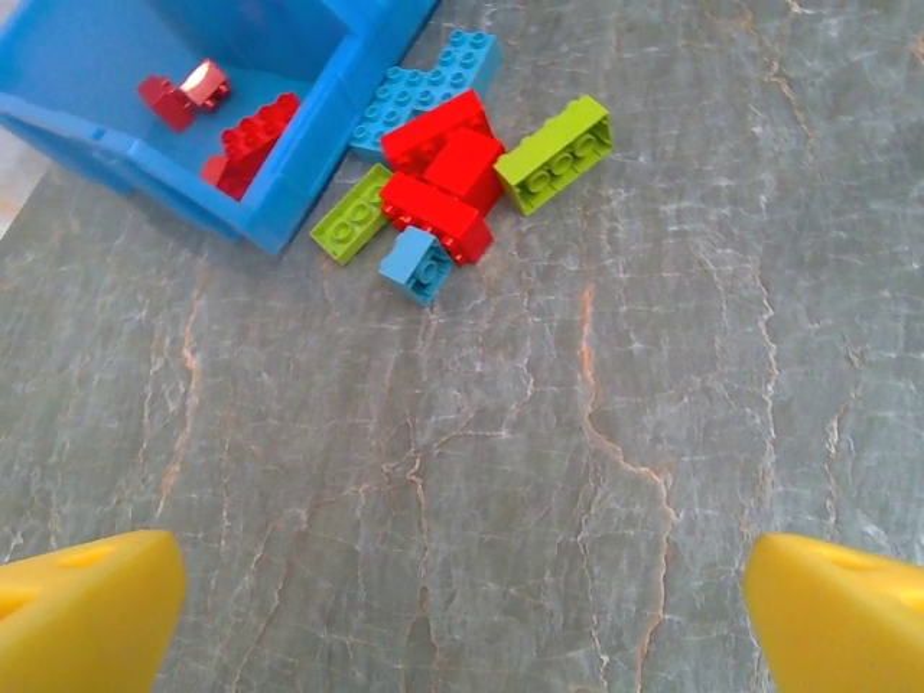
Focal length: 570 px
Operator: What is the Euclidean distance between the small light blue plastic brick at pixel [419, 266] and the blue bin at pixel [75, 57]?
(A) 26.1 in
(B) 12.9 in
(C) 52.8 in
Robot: B
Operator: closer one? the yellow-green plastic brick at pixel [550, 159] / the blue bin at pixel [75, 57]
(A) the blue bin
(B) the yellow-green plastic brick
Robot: B
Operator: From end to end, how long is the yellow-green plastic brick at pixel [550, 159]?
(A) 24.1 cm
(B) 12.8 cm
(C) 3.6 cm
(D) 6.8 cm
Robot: D
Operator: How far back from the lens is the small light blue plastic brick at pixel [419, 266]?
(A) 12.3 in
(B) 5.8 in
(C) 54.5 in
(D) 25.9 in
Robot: A
